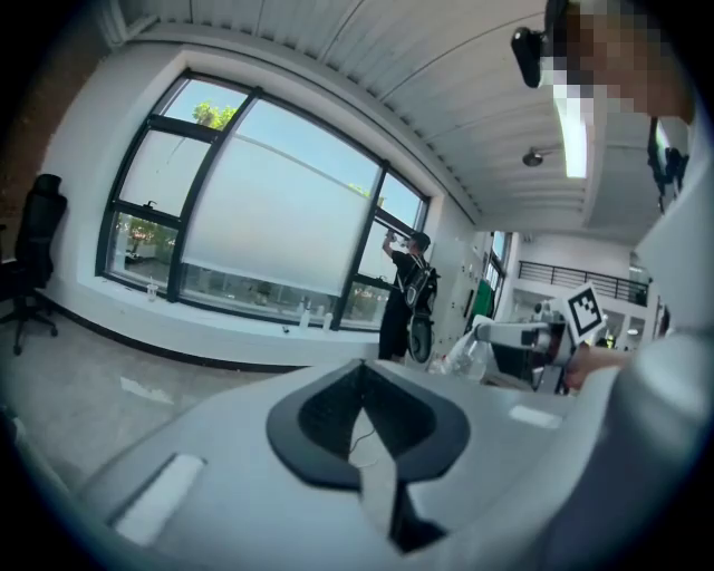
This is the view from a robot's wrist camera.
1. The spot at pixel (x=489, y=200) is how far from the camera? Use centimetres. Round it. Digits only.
208
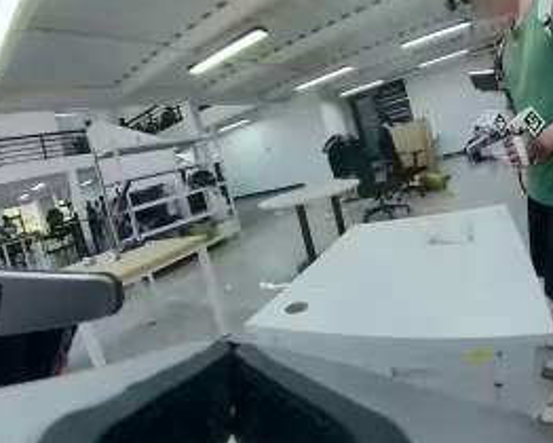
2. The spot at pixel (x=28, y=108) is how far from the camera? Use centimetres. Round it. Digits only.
304
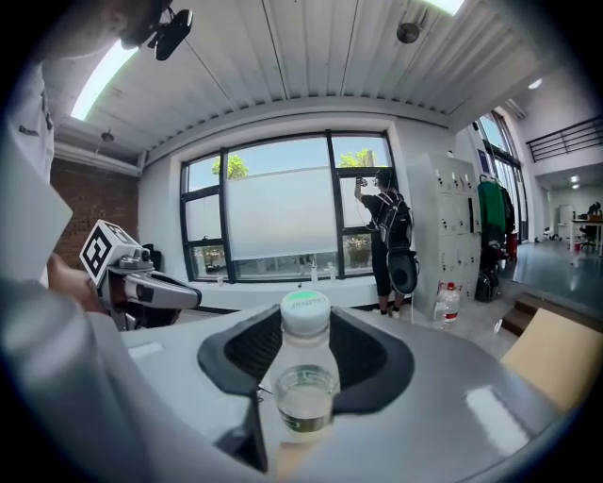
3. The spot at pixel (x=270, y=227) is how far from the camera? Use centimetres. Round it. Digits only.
188
